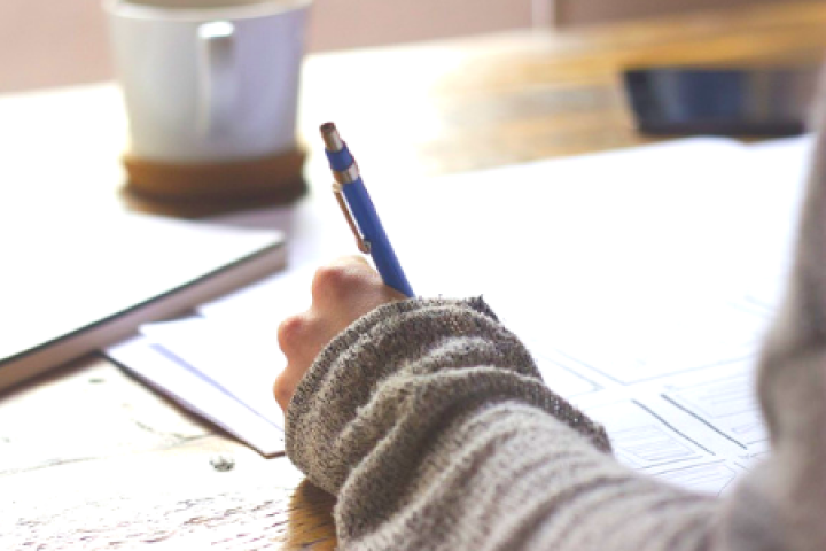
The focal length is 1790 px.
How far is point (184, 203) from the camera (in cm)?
103.4
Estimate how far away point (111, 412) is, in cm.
75.5
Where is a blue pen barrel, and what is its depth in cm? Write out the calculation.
Location: (375, 237)
Edge pixels: (350, 183), (406, 295)
Apparent span = sqrt((406 - 350)**2 + (295 - 183)**2) = 125 px
Physical span ~ 5.1 cm
Distance from the camera = focal length * physical span / apparent span = 1790 * 5.1 / 125 = 73.0 cm
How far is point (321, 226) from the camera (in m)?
0.987
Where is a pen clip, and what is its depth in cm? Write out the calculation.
Location: (350, 218)
Edge pixels: (334, 183), (367, 254)
Apparent span = sqrt((367 - 334)**2 + (254 - 183)**2) = 78 px
Physical span ~ 3.2 cm
Distance from the camera = focal length * physical span / apparent span = 1790 * 3.2 / 78 = 73.4 cm
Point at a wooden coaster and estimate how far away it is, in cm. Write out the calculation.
Location: (212, 184)
Edge pixels: (123, 191), (302, 179)
Apparent span = sqrt((302 - 123)**2 + (191 - 179)**2) = 179 px
Physical span ~ 10.4 cm
Distance from the camera = focal length * physical span / apparent span = 1790 * 10.4 / 179 = 104.0 cm
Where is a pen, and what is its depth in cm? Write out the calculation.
Location: (360, 210)
Edge pixels: (321, 125), (406, 295)
Apparent span = sqrt((406 - 321)**2 + (295 - 125)**2) = 190 px
Physical span ~ 7.7 cm
Distance from the camera = focal length * physical span / apparent span = 1790 * 7.7 / 190 = 72.5 cm
